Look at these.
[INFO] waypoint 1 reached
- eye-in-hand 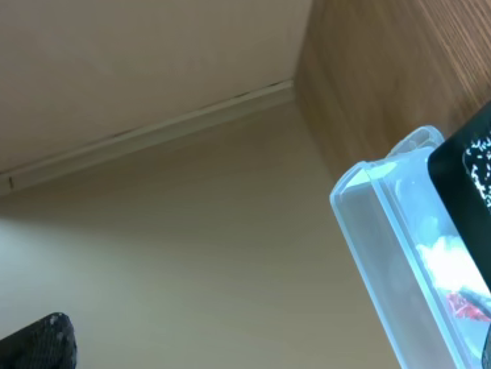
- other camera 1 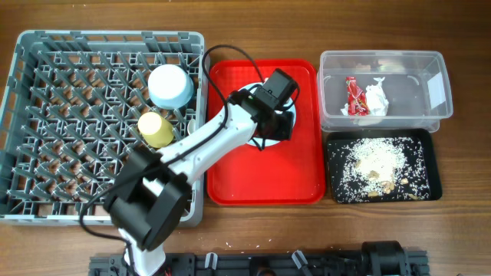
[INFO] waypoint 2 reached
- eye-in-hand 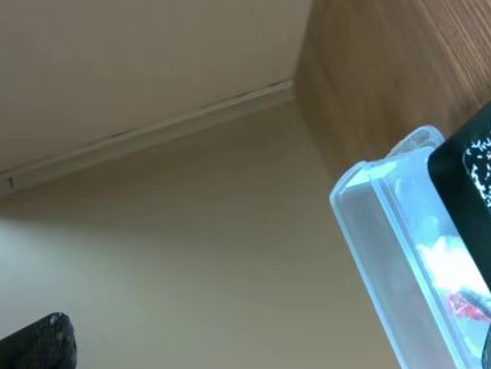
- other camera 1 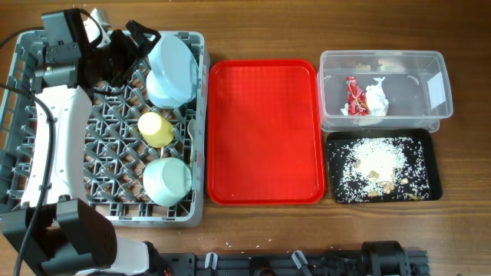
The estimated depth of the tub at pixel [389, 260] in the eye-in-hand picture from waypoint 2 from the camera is 24.3 inches.
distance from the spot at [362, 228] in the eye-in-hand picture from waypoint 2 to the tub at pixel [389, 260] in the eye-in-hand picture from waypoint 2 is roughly 2.3 inches
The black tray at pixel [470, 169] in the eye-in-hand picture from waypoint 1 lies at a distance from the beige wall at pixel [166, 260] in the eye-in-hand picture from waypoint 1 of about 23.5 inches.
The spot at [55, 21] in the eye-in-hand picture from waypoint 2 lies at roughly 21.5 inches from the camera.
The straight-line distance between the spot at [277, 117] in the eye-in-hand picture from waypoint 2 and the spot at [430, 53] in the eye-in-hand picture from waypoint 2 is 19.6 inches.
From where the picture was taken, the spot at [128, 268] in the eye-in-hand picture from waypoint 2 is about 33.5 inches away.
